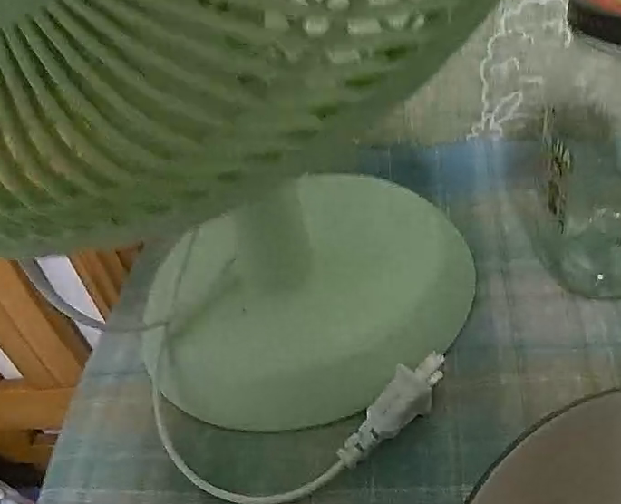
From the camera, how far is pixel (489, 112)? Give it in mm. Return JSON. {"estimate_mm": 337}
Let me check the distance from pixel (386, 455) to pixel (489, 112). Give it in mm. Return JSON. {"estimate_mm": 230}
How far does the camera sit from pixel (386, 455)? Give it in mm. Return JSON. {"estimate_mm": 203}
